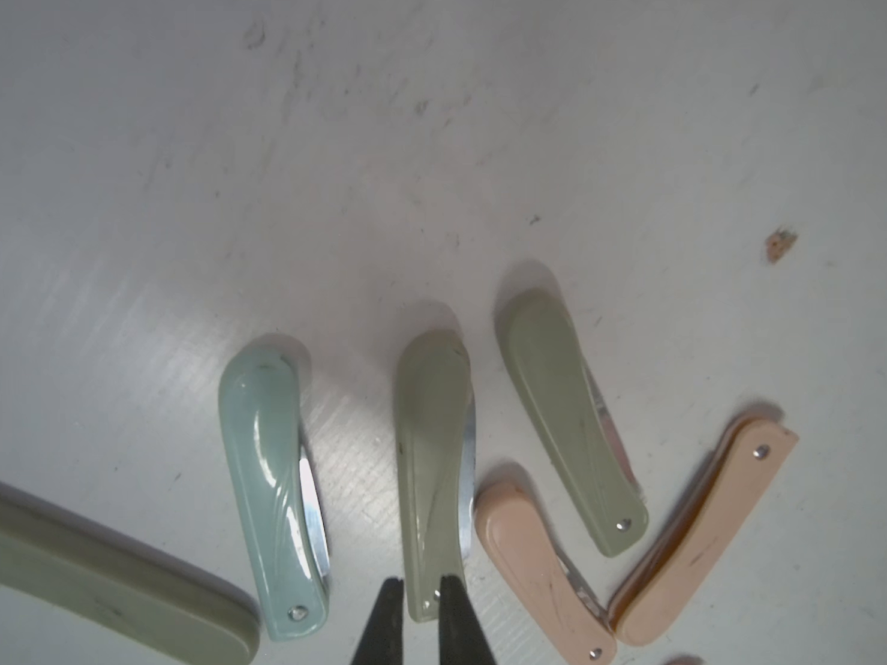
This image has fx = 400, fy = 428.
**If the image were flipped left-to-right, on which side of the grey-green knife at [434, 471] would the mint knife at [272, 489] be, left or right?**
right

**If the picture were mirrored horizontally, on which side of the grey-green knife at [434, 471] would the mint knife at [272, 489] show up, right or left?**
right

